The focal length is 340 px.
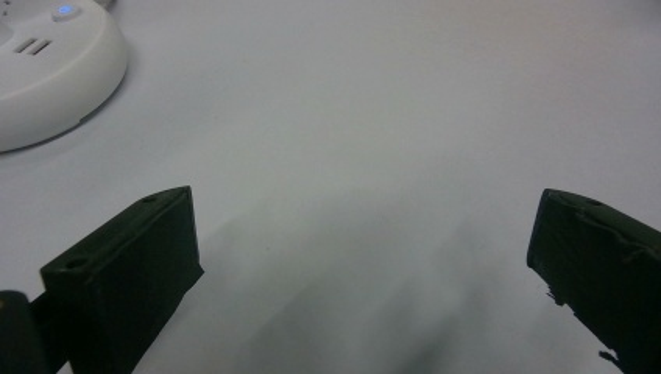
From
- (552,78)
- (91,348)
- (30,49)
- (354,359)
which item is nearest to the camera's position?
(91,348)

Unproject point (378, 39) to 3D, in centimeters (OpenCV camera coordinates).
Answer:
(3.3, -9.8, 22.4)

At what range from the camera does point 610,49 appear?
0.216 metres

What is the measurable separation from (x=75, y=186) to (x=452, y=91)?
0.200m

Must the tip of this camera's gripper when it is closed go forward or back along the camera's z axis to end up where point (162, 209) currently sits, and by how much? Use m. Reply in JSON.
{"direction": "back", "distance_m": 0.036}

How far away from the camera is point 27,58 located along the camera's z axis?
164 mm

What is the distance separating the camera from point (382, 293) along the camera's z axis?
12.5 centimetres

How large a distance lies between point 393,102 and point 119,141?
0.146 meters

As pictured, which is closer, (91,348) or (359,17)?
(91,348)

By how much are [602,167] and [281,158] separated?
0.154 m

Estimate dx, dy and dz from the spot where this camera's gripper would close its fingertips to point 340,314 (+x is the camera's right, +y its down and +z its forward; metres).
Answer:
(-0.007, 0.039, 0.009)

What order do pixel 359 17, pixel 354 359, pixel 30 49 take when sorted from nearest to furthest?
pixel 354 359
pixel 30 49
pixel 359 17

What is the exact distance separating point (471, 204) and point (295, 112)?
100mm

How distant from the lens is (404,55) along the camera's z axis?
8.42 inches

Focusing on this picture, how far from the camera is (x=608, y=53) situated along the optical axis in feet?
0.700

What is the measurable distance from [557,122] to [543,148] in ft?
0.078

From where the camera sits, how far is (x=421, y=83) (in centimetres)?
19.7

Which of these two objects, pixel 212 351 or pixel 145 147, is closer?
pixel 212 351

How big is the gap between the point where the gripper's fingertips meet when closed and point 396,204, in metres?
0.040

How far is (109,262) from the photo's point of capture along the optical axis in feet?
0.197

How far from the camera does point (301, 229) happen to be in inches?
5.55

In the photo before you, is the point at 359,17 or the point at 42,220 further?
the point at 359,17

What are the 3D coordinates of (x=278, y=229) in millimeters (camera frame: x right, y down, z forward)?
(-21, 18, 141)

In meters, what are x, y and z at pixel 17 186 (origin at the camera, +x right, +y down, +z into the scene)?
(-0.144, 0.000, 0.155)

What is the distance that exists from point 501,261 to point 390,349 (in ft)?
0.187

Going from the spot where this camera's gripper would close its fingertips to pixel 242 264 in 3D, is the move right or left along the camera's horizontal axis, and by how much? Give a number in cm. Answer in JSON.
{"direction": "left", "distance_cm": 4.5}

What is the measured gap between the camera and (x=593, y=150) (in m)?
0.166
